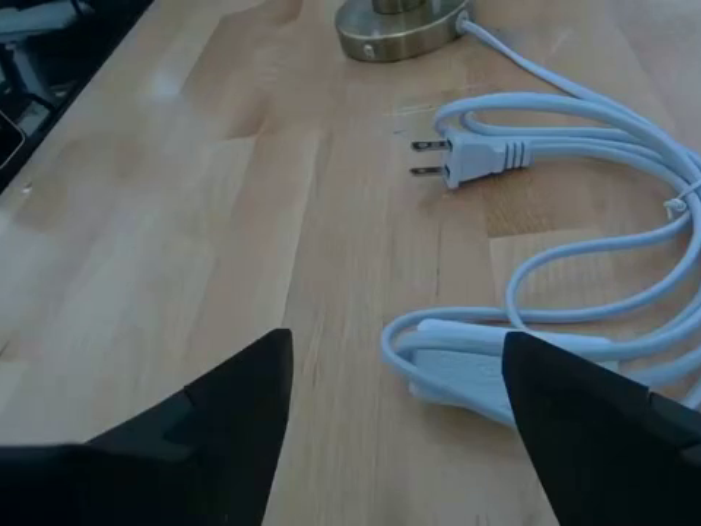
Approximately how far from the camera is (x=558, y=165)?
0.216m

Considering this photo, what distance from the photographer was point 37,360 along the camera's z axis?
228 mm

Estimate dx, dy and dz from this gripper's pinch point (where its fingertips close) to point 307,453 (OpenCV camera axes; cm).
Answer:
(-2.6, 4.7, 5.5)

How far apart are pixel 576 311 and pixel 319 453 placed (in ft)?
0.336

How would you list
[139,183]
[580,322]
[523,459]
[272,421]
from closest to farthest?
1. [272,421]
2. [523,459]
3. [580,322]
4. [139,183]

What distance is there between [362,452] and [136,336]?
0.124 m

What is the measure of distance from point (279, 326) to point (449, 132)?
12.0 centimetres

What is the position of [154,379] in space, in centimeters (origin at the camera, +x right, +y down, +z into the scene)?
(-8.4, 5.0, 20.2)

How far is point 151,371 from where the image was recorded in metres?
0.205

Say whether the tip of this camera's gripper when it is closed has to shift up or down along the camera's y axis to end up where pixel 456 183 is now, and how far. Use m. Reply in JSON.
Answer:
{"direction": "up", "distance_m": 0.055}

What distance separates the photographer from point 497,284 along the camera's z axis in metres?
0.186

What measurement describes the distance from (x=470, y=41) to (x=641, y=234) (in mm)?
186

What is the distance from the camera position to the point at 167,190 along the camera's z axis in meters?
0.288

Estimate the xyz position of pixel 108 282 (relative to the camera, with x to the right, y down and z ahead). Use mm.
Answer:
(-128, 10, 250)

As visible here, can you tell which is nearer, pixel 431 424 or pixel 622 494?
pixel 622 494

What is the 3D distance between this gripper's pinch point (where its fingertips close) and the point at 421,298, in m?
0.084

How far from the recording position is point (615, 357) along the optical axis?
14.4cm

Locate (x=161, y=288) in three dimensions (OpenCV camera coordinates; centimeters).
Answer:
(-9.4, 1.3, 23.6)

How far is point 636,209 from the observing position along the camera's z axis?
19.0 cm

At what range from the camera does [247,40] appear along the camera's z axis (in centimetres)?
39.8

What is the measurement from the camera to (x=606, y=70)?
249 millimetres

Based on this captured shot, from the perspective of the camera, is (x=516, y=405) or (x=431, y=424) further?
(x=431, y=424)

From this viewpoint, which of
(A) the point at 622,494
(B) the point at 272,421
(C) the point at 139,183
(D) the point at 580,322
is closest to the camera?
(A) the point at 622,494

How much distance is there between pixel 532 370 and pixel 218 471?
0.060 metres

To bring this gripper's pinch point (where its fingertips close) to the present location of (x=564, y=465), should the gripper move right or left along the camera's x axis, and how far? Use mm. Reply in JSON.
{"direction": "right", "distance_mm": 26}

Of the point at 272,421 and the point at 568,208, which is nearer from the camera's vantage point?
the point at 272,421

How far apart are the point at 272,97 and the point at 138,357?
0.647ft
